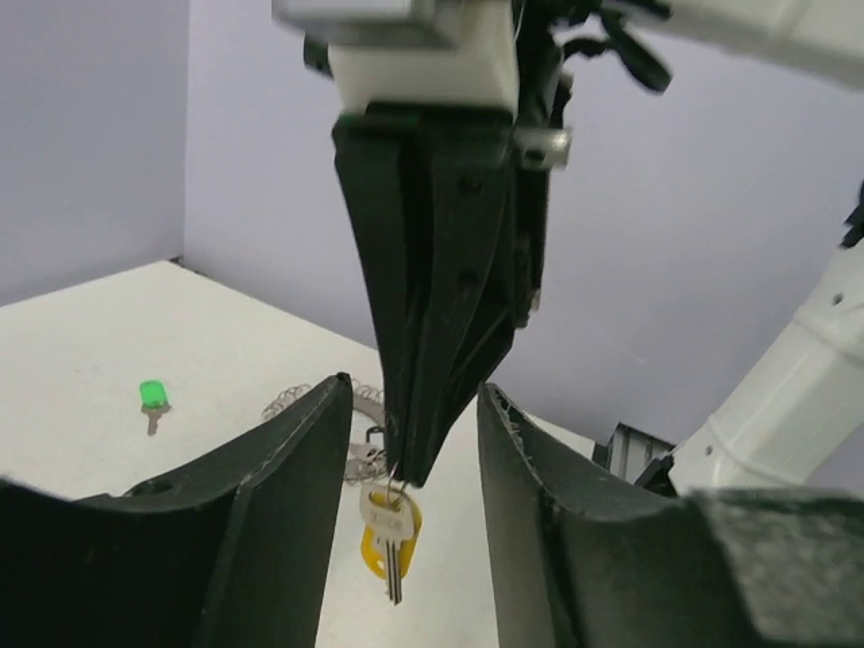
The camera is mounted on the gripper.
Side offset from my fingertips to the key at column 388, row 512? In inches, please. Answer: left by 0.4
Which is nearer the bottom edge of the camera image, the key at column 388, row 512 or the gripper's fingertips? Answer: the key at column 388, row 512
